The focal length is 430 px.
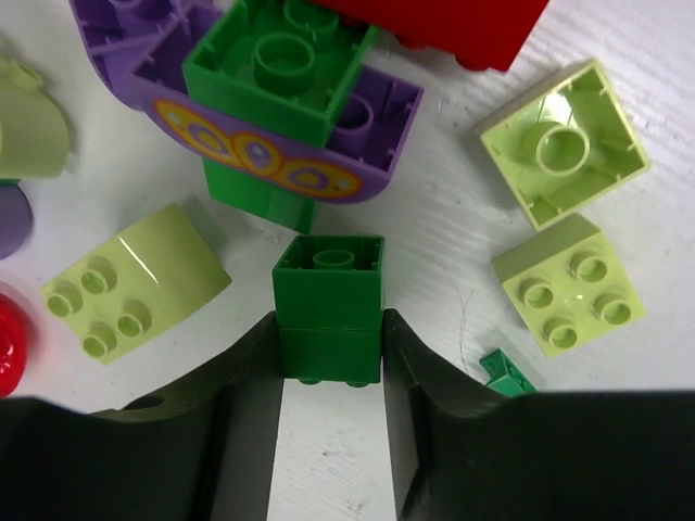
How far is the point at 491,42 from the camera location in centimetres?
9.2

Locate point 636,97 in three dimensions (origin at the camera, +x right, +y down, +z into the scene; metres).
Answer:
(0.082, -0.048, 0.121)

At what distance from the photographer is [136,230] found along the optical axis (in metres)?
0.12

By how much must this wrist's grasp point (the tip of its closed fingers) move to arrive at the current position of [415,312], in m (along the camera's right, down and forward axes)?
(0.029, -0.001, 0.008)

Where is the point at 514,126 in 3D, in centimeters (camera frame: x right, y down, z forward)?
(4.3, -3.6, 11.2)

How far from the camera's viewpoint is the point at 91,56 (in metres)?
0.12

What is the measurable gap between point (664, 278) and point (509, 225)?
2.11 inches

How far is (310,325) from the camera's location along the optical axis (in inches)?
5.01

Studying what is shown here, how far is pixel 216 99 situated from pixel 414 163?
68 millimetres

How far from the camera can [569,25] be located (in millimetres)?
117

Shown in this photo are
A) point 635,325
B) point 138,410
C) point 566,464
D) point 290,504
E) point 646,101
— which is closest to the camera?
point 566,464

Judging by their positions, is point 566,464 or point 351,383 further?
point 351,383

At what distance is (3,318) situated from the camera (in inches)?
6.99

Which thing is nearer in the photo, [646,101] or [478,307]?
[646,101]

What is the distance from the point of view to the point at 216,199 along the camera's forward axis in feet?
0.41

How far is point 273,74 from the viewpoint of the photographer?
8.9 cm

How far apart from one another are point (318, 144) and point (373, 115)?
18 millimetres

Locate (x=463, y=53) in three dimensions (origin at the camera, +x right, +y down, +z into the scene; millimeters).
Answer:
(26, -47, 96)

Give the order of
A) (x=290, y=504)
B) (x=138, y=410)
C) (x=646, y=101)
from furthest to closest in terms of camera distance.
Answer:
(x=290, y=504) → (x=646, y=101) → (x=138, y=410)

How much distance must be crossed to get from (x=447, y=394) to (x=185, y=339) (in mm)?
134

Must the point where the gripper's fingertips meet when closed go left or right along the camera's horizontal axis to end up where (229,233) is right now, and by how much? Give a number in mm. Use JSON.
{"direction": "left", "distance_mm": 38}

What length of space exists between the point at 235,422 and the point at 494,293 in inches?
4.04

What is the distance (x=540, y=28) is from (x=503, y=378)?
108 mm

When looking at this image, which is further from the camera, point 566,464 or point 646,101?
point 646,101

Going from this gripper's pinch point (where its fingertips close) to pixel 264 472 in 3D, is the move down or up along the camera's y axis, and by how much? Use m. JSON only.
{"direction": "down", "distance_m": 0.033}

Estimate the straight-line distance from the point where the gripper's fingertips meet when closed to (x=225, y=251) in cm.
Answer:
4.8

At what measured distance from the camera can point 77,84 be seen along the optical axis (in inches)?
5.64
